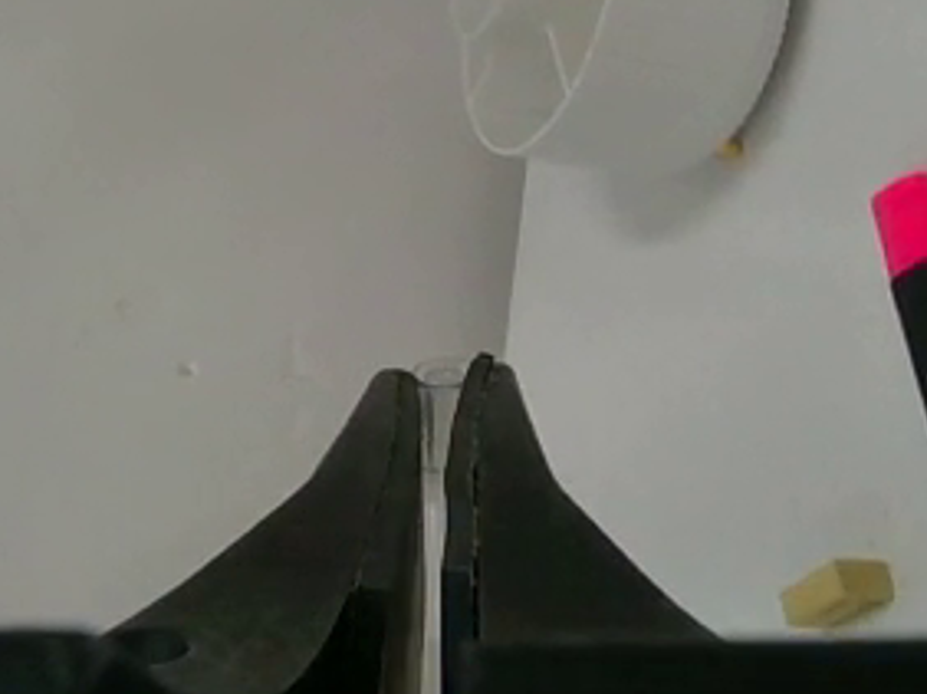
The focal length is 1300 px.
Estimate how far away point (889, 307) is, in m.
0.447
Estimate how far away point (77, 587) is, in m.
0.678
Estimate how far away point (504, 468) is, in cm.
10.7
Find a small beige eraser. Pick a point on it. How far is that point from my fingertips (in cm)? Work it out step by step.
Where the fingertips would meet: pixel (453, 394), depth ~ 14.9 cm
Small beige eraser: pixel (846, 587), depth ~ 41.8 cm
Forward = object depth - fingertip depth = 41.8 - 14.9 = 26.9 cm
Right of the fingertips ~ 11.7 cm
Down from the fingertips ~ 9.7 cm
Distance = sqrt(forward**2 + right**2 + down**2) = sqrt(26.9**2 + 11.7**2 + 9.7**2) = 30.9 cm
